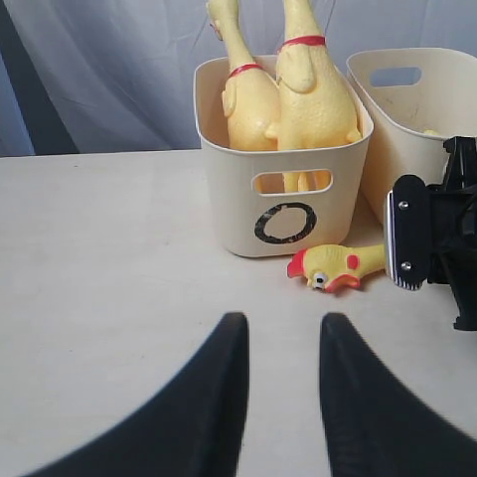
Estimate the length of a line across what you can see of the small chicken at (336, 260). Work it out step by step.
True span ≈ 4.7 cm
Edge pixels: (336, 244), (336, 290)
Span in the image = 290 - 244 = 46 px
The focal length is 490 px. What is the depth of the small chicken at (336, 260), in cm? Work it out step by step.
Depth = focal length * true span / span in the image = 490 * 4.7 / 46 = 50.1 cm
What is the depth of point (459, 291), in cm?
36.3
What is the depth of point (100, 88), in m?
0.921
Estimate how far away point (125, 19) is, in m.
0.787
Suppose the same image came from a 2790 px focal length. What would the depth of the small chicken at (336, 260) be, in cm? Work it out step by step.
Depth = focal length * true span / span in the image = 2790 * 4.7 / 46 = 285.1 cm
